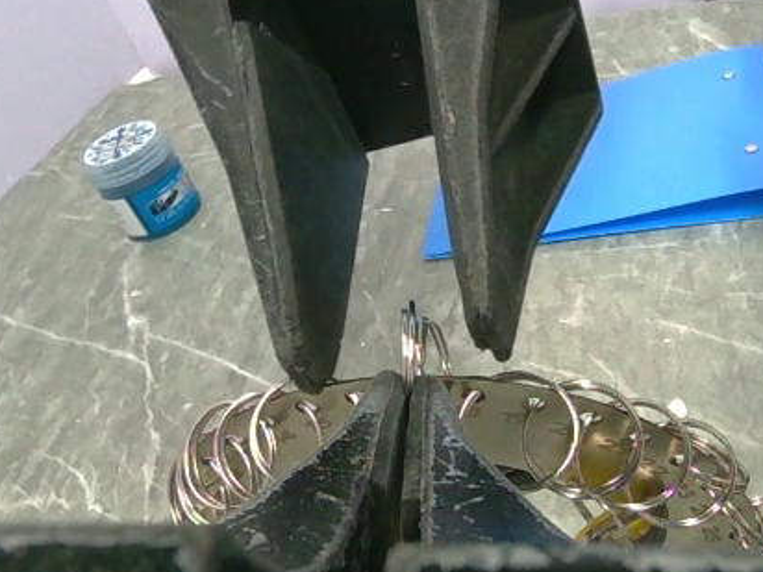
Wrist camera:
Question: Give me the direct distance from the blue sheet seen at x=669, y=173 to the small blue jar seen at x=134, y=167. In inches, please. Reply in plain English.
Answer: Straight-line distance, the blue sheet seen at x=669, y=173 to the small blue jar seen at x=134, y=167: 14.8 in.

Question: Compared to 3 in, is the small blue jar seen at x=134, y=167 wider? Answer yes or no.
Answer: no

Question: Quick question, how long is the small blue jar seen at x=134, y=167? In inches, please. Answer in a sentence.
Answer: The span of the small blue jar seen at x=134, y=167 along its longest direction is 3.4 in.

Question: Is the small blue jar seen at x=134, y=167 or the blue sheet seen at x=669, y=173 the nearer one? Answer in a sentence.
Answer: When the small blue jar seen at x=134, y=167 and the blue sheet seen at x=669, y=173 are compared by distance to the camera, the closer is the blue sheet.

